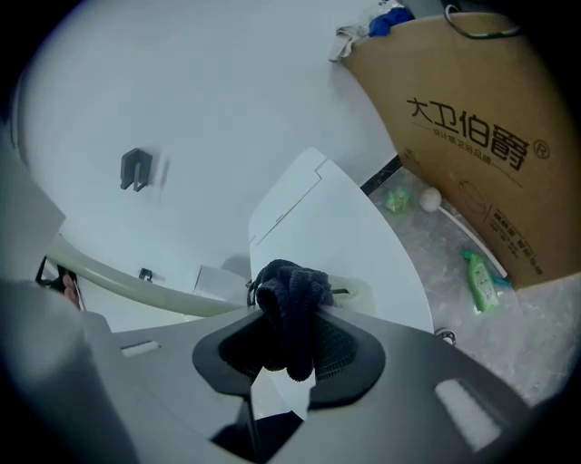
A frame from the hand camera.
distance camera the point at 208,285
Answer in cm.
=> Approximately 70.1 centimeters
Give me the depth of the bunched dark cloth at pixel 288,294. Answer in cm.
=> Approximately 9.2 centimeters
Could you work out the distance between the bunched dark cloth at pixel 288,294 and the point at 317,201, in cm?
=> Approximately 26.2 centimeters
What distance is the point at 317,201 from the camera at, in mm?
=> Approximately 315 millimeters
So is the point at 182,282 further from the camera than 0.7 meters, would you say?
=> Yes
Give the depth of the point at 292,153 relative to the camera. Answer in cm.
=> Approximately 53.3 centimeters
